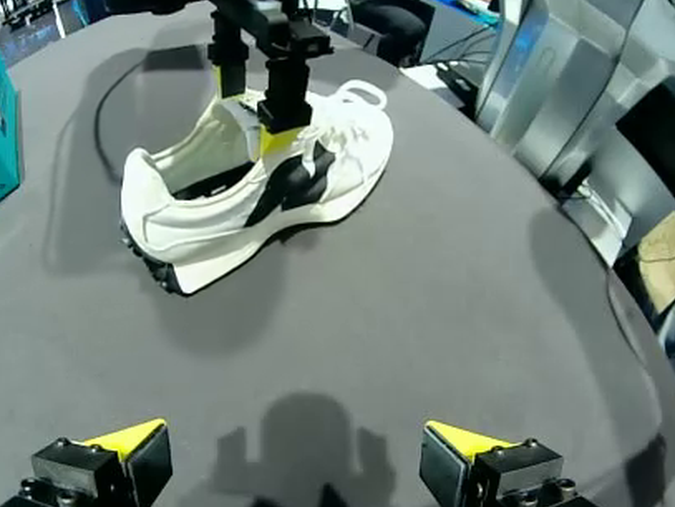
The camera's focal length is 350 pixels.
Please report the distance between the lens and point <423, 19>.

Looks like 120.1 centimetres.

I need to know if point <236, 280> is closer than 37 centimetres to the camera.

Yes

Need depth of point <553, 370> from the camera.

Estimated at 29.8 centimetres.

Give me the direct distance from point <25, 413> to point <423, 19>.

Close to 164.4 centimetres.

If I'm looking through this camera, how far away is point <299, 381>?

About 26.0 centimetres.

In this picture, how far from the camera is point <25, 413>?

It's roughly 19.4 centimetres from the lens.

